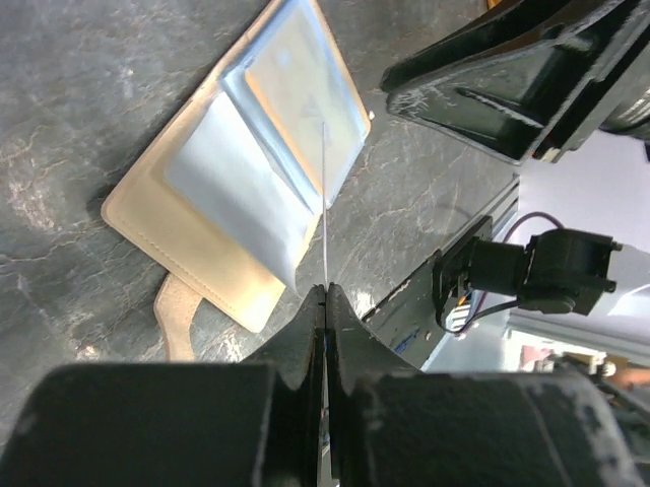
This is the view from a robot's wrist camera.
Operator: Range to the spot at (452, 48) in inches?
Robot: 8.3 inches
Operator: What distance separates the spot at (333, 130) from the spot at (109, 359) in inches?
Robot: 6.4 inches
Operator: how far away is the spot at (452, 48) from the spot at (197, 266)
[inches]
Robot: 6.8 inches
Operator: Measure the straight-line distance from the spot at (116, 191) to the spot at (610, 187). [inches]
Robot: 29.3 inches
Operator: Relative to the camera, is the spot at (523, 146) farther off than the spot at (197, 266)? Yes or no?
Robot: yes
Operator: When you look at this photo, can you tell me which of the two, the spot at (333, 130) or the spot at (610, 187), is positioned farther away from the camera that took it?
Robot: the spot at (610, 187)
Operator: Tell me the distance between the camera and the spot at (109, 359). [inches]
Robot: 6.0 inches
Operator: Estimate depth: the spot at (116, 191). [inches]
Robot: 5.4 inches
